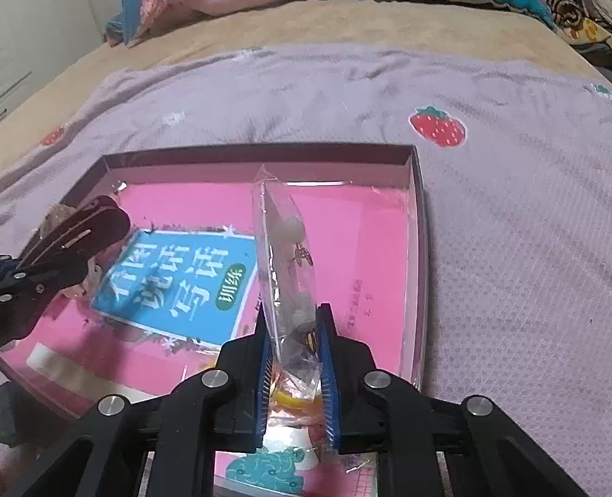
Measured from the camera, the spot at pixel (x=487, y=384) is 143 mm away.
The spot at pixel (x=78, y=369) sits 179 mm from the camera.
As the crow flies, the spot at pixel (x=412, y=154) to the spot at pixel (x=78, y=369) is 276 mm.
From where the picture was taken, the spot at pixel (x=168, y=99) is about 423 mm away.
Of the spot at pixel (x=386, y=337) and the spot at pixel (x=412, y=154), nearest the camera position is the spot at pixel (x=386, y=337).
